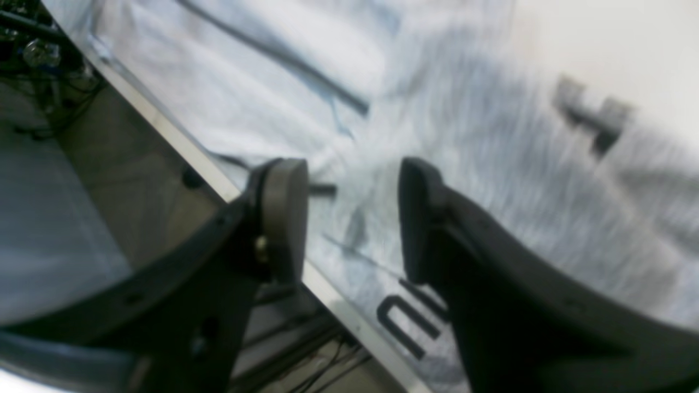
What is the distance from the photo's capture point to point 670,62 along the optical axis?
5.40 inches

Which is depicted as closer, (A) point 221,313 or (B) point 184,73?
(A) point 221,313

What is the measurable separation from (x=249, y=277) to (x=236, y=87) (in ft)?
0.677

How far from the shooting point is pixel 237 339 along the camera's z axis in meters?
0.083

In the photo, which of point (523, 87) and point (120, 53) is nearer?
point (523, 87)

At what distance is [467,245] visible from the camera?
73 millimetres

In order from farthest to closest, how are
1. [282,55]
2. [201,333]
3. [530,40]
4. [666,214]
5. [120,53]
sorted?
[120,53], [282,55], [530,40], [666,214], [201,333]

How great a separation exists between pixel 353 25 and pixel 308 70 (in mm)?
43

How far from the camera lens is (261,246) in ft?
0.290

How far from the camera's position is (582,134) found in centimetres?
12.5

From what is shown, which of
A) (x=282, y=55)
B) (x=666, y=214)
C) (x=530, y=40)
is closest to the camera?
(x=666, y=214)

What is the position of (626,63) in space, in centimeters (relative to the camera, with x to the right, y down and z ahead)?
(13.5, -6.5, 14.4)

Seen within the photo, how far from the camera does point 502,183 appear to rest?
0.140 metres

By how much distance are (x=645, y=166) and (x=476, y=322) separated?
0.353ft

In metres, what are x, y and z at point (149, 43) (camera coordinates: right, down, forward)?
(-0.211, -0.162, 0.313)

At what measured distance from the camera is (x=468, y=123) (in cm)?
14.8

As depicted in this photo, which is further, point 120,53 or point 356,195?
point 120,53

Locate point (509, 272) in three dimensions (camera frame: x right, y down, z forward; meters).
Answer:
(0.032, 0.015, 0.061)

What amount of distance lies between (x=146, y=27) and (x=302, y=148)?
258mm

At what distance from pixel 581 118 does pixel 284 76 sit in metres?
0.188

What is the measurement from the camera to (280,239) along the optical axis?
0.287 feet

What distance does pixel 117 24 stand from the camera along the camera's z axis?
34.8 cm

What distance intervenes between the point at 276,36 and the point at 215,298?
0.710ft
